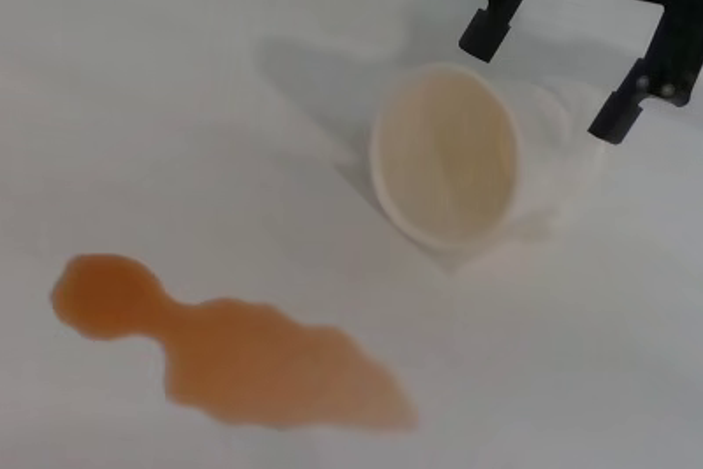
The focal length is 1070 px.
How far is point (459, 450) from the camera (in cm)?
34.5
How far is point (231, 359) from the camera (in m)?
0.346
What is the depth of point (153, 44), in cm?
48.2
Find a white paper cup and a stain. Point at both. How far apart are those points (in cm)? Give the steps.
White paper cup: pixel (478, 157), depth ≈ 44.5 cm
Stain: pixel (245, 362), depth ≈ 34.7 cm
Difference in the image plane ≈ 10.9 cm
Depth difference = 44.5 - 34.7 = 9.8 cm
Total distance = √(difference in the image plane² + depth difference²) = √(10.9² + 9.8²) = 14.7 cm
